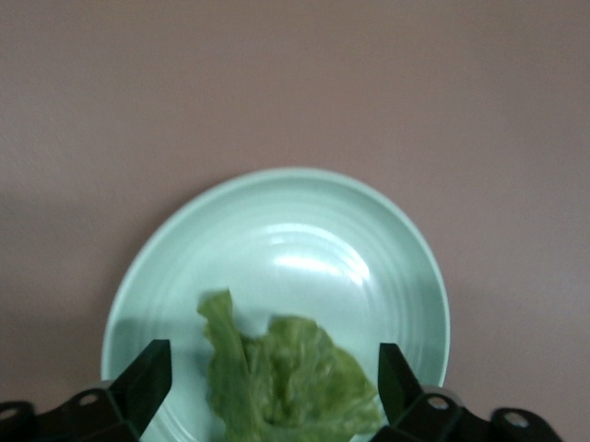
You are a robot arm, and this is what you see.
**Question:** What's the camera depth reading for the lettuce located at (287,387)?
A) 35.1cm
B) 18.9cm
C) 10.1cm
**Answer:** B) 18.9cm

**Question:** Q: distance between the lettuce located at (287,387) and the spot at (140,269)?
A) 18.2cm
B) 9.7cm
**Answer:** B) 9.7cm

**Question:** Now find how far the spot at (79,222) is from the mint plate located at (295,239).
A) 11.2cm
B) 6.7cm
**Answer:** A) 11.2cm

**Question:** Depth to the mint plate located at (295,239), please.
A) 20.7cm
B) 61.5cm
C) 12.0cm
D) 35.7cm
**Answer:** A) 20.7cm

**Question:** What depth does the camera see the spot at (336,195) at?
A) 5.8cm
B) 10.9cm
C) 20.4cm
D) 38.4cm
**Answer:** C) 20.4cm

